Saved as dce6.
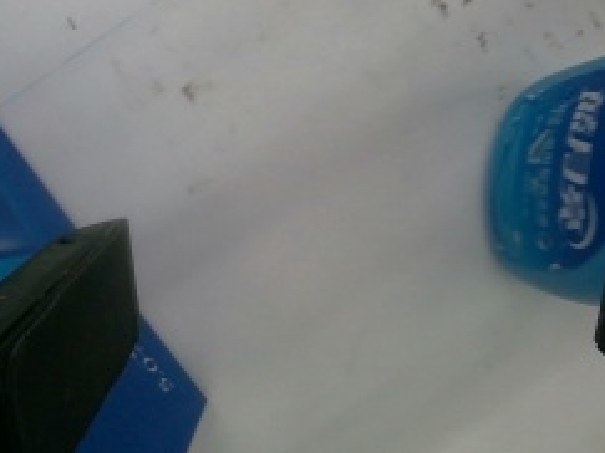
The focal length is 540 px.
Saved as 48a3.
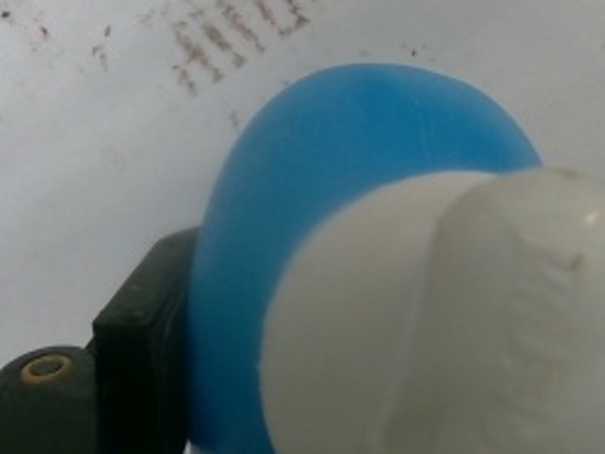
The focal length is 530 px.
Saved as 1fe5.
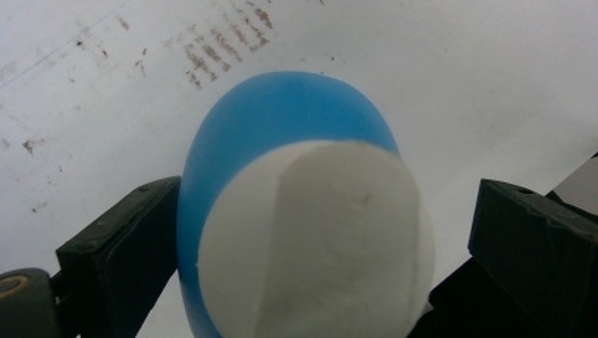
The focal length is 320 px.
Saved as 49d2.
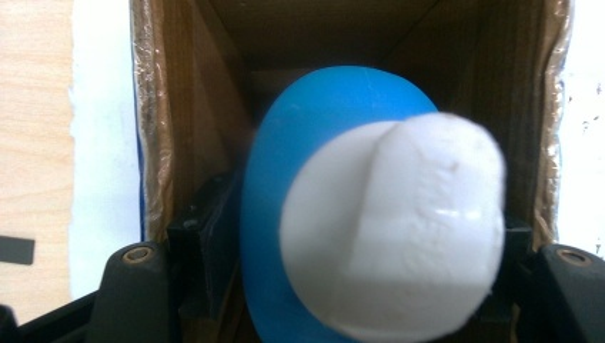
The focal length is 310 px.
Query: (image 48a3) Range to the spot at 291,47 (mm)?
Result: 229
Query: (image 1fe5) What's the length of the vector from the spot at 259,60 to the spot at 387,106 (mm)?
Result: 100
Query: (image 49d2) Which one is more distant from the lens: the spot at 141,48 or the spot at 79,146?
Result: spot at 79,146
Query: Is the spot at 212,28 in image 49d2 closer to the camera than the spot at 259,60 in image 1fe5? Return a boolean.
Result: True
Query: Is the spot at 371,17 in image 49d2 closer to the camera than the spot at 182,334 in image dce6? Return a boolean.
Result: True
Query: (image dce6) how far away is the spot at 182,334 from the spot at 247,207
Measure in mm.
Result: 64
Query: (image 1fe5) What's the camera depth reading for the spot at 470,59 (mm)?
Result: 248
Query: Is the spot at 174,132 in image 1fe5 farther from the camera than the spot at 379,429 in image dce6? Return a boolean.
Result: False
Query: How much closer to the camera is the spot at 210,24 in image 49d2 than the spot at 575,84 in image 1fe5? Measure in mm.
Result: 143
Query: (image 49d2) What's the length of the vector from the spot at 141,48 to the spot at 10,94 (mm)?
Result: 266
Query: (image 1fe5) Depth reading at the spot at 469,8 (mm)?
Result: 247
